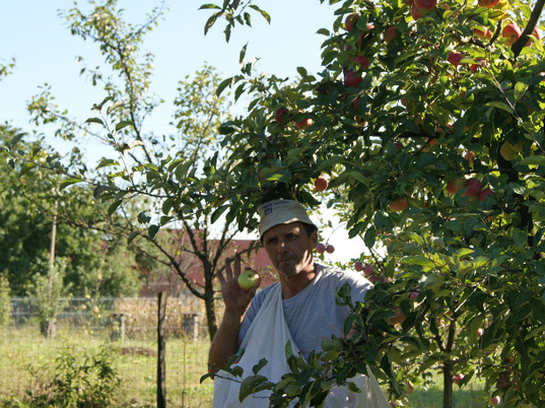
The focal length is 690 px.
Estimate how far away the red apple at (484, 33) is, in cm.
254.3
